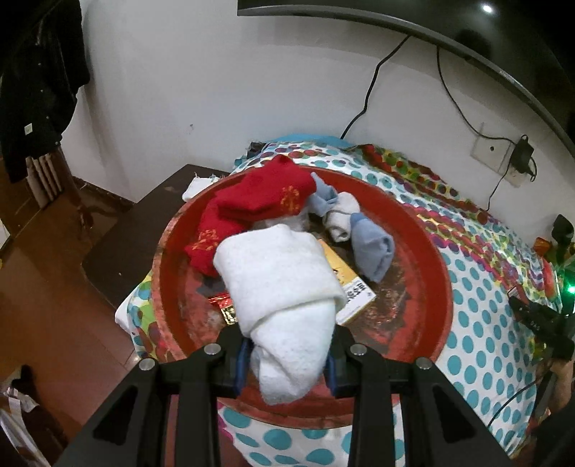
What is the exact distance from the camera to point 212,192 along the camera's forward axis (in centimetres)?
26.6

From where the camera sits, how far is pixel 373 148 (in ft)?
1.315

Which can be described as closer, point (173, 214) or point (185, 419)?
point (185, 419)

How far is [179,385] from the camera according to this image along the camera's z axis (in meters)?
0.062

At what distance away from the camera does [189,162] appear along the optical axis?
0.668m

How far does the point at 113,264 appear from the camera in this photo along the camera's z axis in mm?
385

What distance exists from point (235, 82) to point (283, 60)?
0.137 m

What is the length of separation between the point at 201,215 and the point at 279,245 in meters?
0.189

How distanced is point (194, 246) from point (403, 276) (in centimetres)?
24.0

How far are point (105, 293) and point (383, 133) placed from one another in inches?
26.32

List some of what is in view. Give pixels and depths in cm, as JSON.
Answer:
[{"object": "dark side table", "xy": [143, 230], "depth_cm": 45.6}, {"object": "red candy wrapper", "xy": [225, 305], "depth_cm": 18.4}, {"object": "yellow box", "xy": [352, 287], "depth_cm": 19.4}, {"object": "rolled white towel", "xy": [283, 287], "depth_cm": 8.4}, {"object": "round red tray", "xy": [424, 244], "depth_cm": 24.4}]

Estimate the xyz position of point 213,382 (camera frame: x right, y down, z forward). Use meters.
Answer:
(-0.024, 0.046, 0.063)

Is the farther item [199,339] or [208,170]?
[208,170]

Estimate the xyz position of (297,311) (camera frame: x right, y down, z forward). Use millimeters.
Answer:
(5, 24, 81)

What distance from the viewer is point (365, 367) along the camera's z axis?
2.52 inches

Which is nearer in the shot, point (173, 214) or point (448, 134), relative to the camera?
point (448, 134)

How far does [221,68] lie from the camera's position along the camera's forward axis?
1.296 feet

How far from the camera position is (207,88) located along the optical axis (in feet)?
1.465
